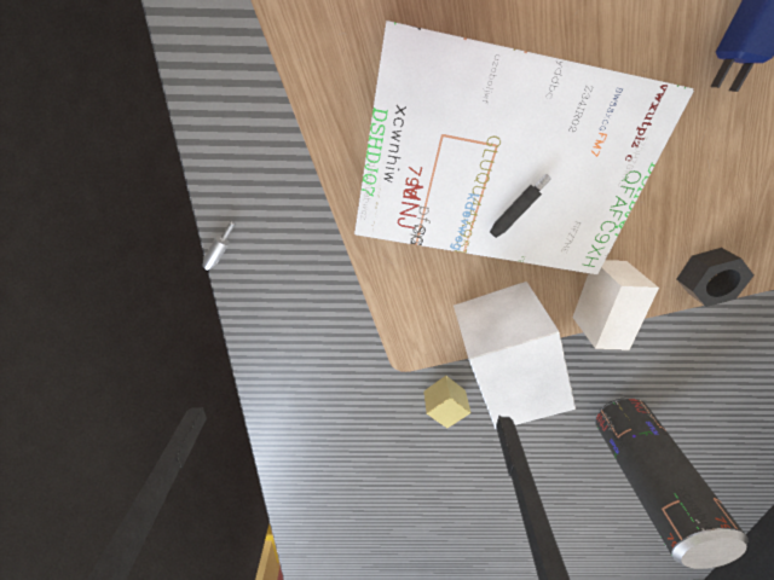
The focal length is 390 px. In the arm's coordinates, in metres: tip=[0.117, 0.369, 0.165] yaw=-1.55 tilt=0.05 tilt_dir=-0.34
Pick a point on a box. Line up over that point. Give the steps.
Box: at (515, 354)
Spot straight below the gripper: (368, 224)
Error right in the picture ~ 0.106 m
Error up in the picture ~ -0.073 m
Picture right, in the arm's axes = (cos(yaw), sin(yaw)) = (cos(-1.55), sin(-1.55)) = (0.021, -1.000)
Picture up, in the arm's axes = (-sin(yaw), cos(yaw)) = (1.000, 0.021)
Move = error right * picture right + error up * picture up = 0.106 * (0.021, -1.000) + (-0.073) * (1.000, 0.021) = (-0.071, -0.108) m
New position = tip + move = (0.117, 0.369) + (-0.071, -0.108) = (0.046, 0.261) m
Distance to move = sqrt((-0.071)**2 + (-0.108)**2) = 0.129 m
Lined up already (within 0.02 m)? 0.129 >= 0.02, so no
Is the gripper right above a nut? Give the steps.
Nut: at (721, 283)
Spot straight below the gripper: (368, 224)
Error right in the picture ~ 0.286 m
Error up in the picture ~ -0.046 m
Picture right, in the arm's axes = (cos(yaw), sin(yaw)) = (cos(-1.55), sin(-1.55)) = (0.021, -1.000)
Picture up, in the arm's axes = (-sin(yaw), cos(yaw)) = (1.000, 0.021)
Move = error right * picture right + error up * picture up = 0.286 * (0.021, -1.000) + (-0.046) * (1.000, 0.021) = (-0.040, -0.287) m
New position = tip + move = (0.117, 0.369) + (-0.040, -0.287) = (0.077, 0.082) m
Distance to move = sqrt((-0.040)**2 + (-0.287)**2) = 0.290 m
Lined up (within 0.02 m)? 0.290 >= 0.02, so no
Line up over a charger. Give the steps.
Charger: at (746, 41)
Spot straight below the gripper: (368, 224)
Error right in the picture ~ 0.212 m
Error up in the picture ~ 0.117 m
Picture right, in the arm's axes = (cos(yaw), sin(yaw)) = (cos(-1.55), sin(-1.55)) = (0.021, -1.000)
Picture up, in the arm's axes = (-sin(yaw), cos(yaw)) = (1.000, 0.021)
Move = error right * picture right + error up * picture up = 0.212 * (0.021, -1.000) + 0.117 * (1.000, 0.021) = (0.121, -0.210) m
New position = tip + move = (0.117, 0.369) + (0.121, -0.210) = (0.238, 0.159) m
Distance to move = sqrt(0.121**2 + (-0.210)**2) = 0.242 m
Lined up already (within 0.02 m)? 0.242 >= 0.02, so no
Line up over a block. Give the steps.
Block: at (446, 401)
Spot straight below the gripper: (368, 224)
Error right in the picture ~ 0.073 m
Error up in the picture ~ -0.164 m
Picture right, in the arm's axes = (cos(yaw), sin(yaw)) = (cos(-1.55), sin(-1.55)) = (0.021, -1.000)
Picture up, in the arm's axes = (-sin(yaw), cos(yaw)) = (1.000, 0.021)
Move = error right * picture right + error up * picture up = 0.073 * (0.021, -1.000) + (-0.164) * (1.000, 0.021) = (-0.162, -0.076) m
New position = tip + move = (0.117, 0.369) + (-0.162, -0.076) = (-0.045, 0.293) m
Distance to move = sqrt((-0.162)**2 + (-0.076)**2) = 0.179 m
Lined up already (within 0.02 m)? 0.179 >= 0.02, so no
